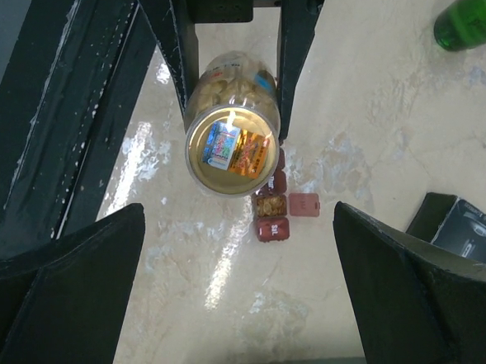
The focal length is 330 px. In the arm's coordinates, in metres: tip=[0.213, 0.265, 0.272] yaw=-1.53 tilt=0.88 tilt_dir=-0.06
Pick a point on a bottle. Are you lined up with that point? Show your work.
Bottle: at (469, 23)
Where the gripper would land if it went straight down: (215, 184)
Offset right in the image ~ 0.301 m
Offset up in the image ~ 0.195 m
Image right, in the arm's axes = (cos(yaw), sin(yaw)) = (cos(-1.53), sin(-1.53)) = (0.041, -0.999)
Image up, in the arm's axes = (-sin(yaw), cos(yaw)) = (0.999, 0.041)
Move = offset right * image right + offset up * image up = 0.301 * (0.041, -0.999) + 0.195 * (0.999, 0.041) = (0.207, -0.293) m
Target = tip + move = (0.213, 0.265) + (0.207, -0.293) = (0.420, -0.028) m
Distance to move = sqrt(0.207**2 + (-0.293)**2) = 0.359 m
Lined up (within 0.02 m)? 0.359 >= 0.02, so no
